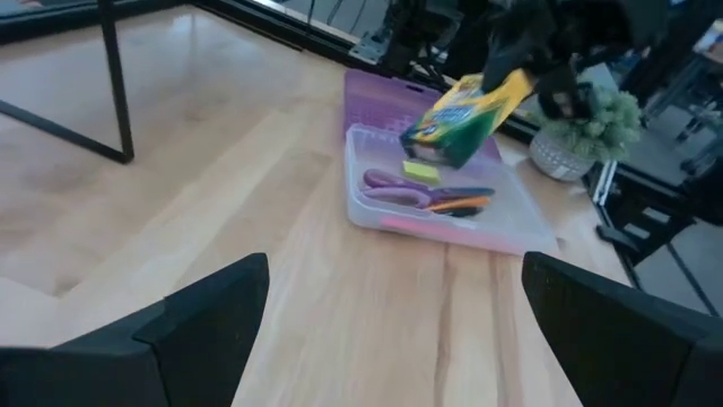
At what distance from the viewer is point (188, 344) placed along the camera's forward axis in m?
0.068

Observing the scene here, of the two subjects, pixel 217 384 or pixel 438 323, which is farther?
pixel 438 323

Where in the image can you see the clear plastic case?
[452, 209]

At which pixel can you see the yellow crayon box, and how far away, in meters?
(465,117), 0.313 meters

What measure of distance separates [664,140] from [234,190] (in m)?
4.800

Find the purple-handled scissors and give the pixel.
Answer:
(398, 188)

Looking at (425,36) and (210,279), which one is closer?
(210,279)

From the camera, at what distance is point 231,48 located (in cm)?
53.0

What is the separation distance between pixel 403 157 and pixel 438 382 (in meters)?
0.265

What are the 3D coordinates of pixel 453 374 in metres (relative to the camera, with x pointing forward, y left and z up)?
(0.256, -0.063, -0.118)

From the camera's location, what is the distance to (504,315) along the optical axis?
12.35 inches

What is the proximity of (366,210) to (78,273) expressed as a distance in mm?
205

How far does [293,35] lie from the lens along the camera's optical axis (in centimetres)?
61.4

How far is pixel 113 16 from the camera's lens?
0.745ft

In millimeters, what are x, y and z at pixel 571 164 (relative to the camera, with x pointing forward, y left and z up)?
(525, -298, 61)

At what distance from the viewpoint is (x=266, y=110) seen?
43.4cm

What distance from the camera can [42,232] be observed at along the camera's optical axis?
0.763 feet

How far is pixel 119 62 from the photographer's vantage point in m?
0.246

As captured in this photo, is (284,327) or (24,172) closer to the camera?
(284,327)

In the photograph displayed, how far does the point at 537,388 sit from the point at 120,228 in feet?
1.059
